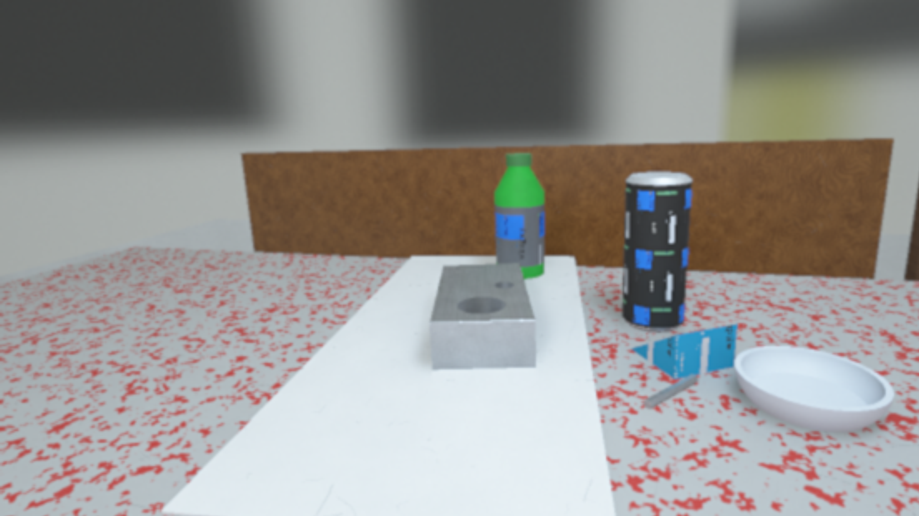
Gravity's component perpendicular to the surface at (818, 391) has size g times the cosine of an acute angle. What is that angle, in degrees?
0
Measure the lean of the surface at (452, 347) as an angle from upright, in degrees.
0
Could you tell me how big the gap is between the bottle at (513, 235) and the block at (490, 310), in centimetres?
6
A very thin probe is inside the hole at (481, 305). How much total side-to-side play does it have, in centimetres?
4
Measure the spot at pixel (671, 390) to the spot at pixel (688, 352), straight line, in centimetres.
4
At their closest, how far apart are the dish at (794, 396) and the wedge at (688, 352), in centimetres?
1
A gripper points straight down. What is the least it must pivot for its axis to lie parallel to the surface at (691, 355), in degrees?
0
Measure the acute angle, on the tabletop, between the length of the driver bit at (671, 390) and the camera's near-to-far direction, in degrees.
56
